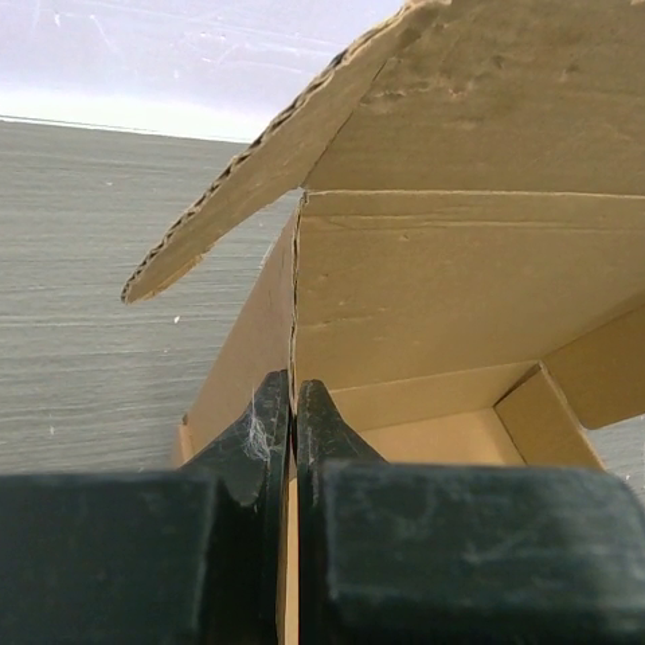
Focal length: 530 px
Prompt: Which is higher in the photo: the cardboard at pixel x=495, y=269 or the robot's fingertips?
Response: The cardboard at pixel x=495, y=269.

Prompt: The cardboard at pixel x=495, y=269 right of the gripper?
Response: Yes.

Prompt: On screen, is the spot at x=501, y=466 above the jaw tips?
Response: No.

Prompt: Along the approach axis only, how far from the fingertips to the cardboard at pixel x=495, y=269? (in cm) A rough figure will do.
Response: 7 cm.

